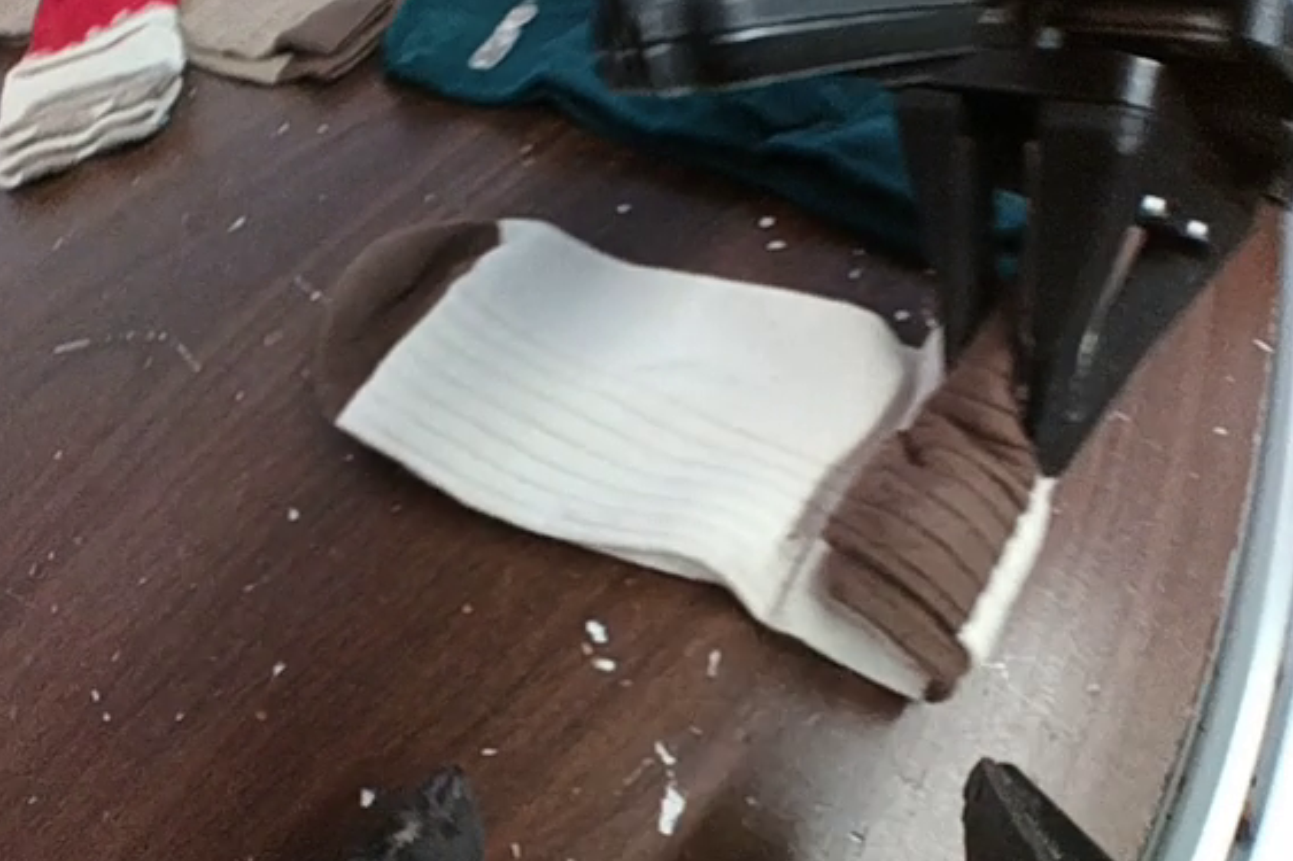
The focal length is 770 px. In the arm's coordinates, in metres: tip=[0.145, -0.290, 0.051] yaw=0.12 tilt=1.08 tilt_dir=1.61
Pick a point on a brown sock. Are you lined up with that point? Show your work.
Brown sock: at (928, 517)
Going straight down, the gripper lands at: (692, 836)
Error right in the image: about 0.039 m
Error up in the image: about 0.053 m
Image right, in the arm's axes = (cos(yaw), sin(yaw)) = (cos(0.12), sin(0.12)) = (0.993, 0.120)
Image up, in the arm's axes = (-sin(yaw), cos(yaw)) = (-0.120, 0.993)
Move = error right * image right + error up * image up = 0.039 * (0.993, 0.120) + 0.053 * (-0.120, 0.993) = (0.032, 0.057) m
Goal = tip + move = (0.145, -0.290) + (0.032, 0.057) = (0.177, -0.233) m
Length of the move = sqrt(0.032^2 + 0.057^2) = 0.065 m
Lined up (within 0.02 m)? 0.065 >= 0.02, so no
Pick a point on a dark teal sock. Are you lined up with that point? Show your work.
Dark teal sock: at (816, 143)
Going straight down, the gripper lands at: (692, 836)
Error right in the image: about 0.030 m
Error up in the image: about 0.181 m
Image right, in the arm's axes = (cos(yaw), sin(yaw)) = (cos(0.12), sin(0.12)) = (0.993, 0.120)
Image up, in the arm's axes = (-sin(yaw), cos(yaw)) = (-0.120, 0.993)
Move = error right * image right + error up * image up = 0.030 * (0.993, 0.120) + 0.181 * (-0.120, 0.993) = (0.008, 0.183) m
Goal = tip + move = (0.145, -0.290) + (0.008, 0.183) = (0.153, -0.107) m
Length of the move = sqrt(0.008^2 + 0.183^2) = 0.183 m
Lined up (within 0.02 m)? 0.183 >= 0.02, so no
